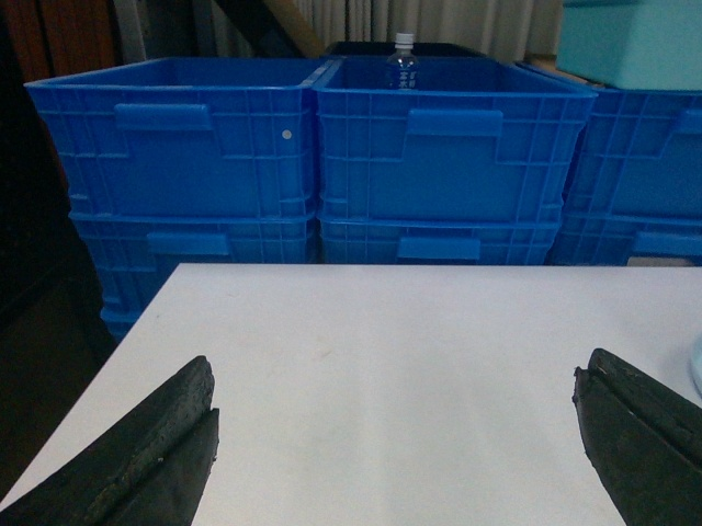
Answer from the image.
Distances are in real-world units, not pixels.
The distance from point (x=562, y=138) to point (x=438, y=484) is 41 centimetres.
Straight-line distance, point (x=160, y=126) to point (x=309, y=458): 38 centimetres.
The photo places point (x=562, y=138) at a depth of 51 centimetres.
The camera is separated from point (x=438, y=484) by 31 centimetres.
